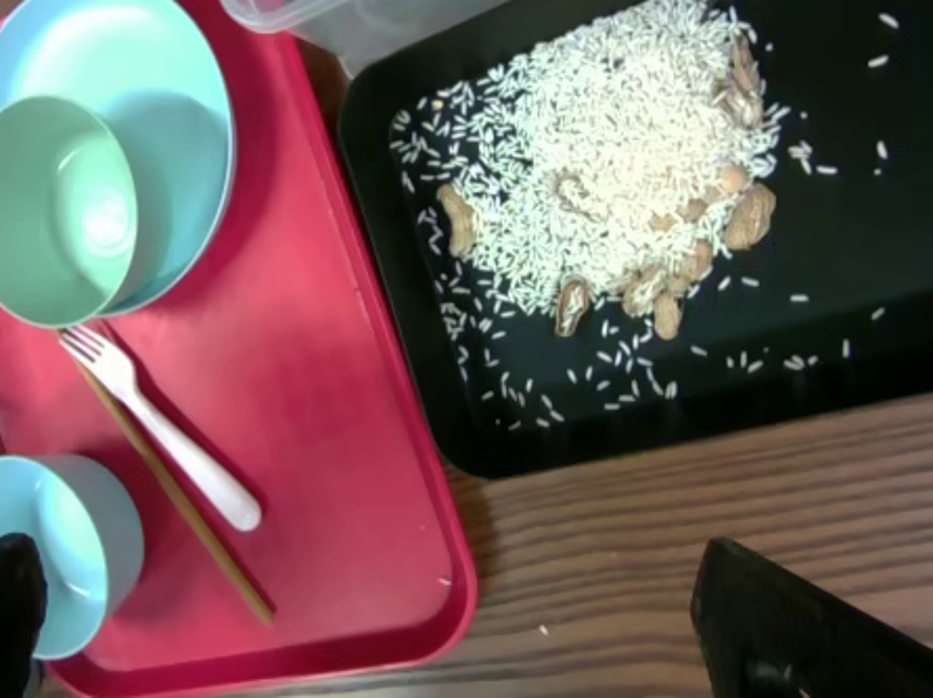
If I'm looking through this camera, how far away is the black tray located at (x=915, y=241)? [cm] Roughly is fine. 26 centimeters.
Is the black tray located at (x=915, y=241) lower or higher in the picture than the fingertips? Higher.
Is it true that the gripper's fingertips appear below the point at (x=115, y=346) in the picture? Yes.
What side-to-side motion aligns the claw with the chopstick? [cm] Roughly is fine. Left: 12 centimeters.
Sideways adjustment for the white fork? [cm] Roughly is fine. Left: 16 centimeters.
